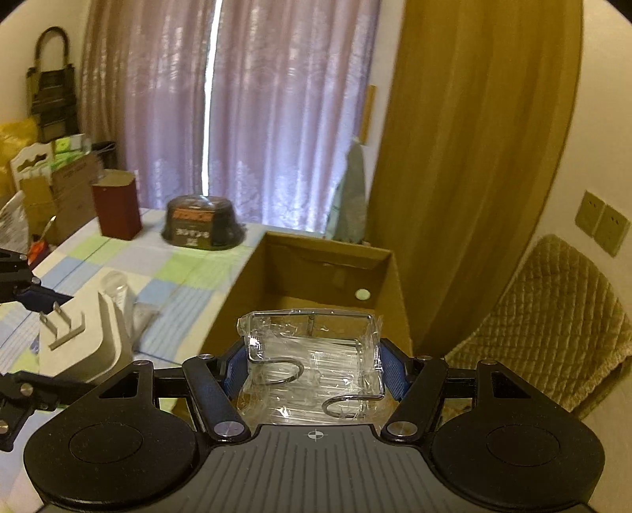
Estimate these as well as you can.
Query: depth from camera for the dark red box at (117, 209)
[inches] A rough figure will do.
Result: 23
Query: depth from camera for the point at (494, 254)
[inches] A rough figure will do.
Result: 29
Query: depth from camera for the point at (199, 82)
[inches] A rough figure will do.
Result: 48
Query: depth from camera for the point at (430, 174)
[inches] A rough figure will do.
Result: 25
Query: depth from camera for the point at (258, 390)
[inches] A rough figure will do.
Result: 5
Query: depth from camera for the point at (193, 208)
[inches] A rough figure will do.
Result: 24
